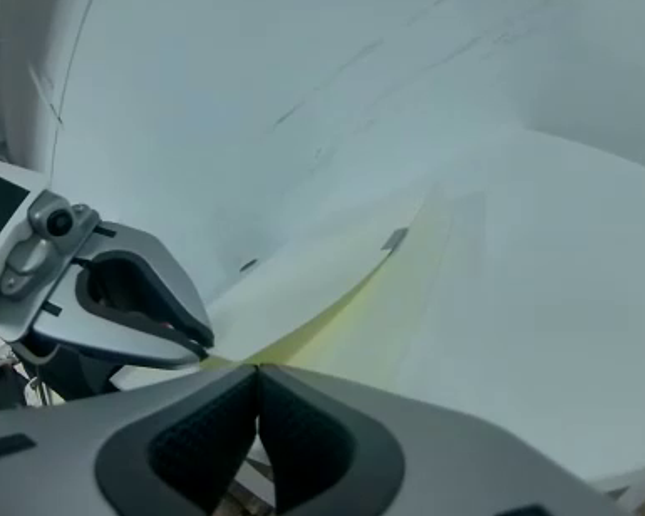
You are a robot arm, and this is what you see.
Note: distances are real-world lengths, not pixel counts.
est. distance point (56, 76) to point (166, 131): 1.16 m.
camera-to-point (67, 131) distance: 0.96 m.
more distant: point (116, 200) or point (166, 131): Point (116, 200).
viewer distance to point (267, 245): 0.84 m.
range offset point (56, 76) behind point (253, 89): 0.17 m.
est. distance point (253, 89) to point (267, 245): 0.49 m.
